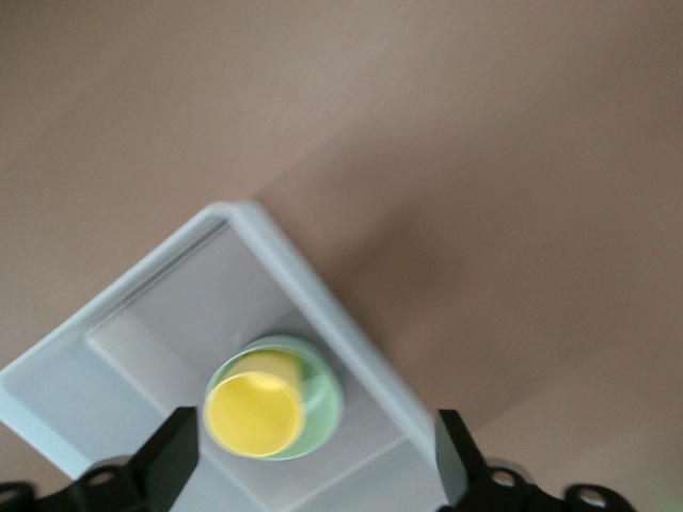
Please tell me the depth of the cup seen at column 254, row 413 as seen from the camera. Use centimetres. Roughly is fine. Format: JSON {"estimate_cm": 32}
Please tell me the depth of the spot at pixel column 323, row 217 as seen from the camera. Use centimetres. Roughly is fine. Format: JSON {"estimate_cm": 37}
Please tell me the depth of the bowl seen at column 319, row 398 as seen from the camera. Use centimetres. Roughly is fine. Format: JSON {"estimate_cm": 37}
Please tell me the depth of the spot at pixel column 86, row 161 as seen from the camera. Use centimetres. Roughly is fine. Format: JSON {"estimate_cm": 36}
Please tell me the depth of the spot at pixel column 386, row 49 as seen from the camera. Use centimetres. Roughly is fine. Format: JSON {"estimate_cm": 33}
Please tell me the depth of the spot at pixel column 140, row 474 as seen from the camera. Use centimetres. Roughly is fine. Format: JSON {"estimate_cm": 11}
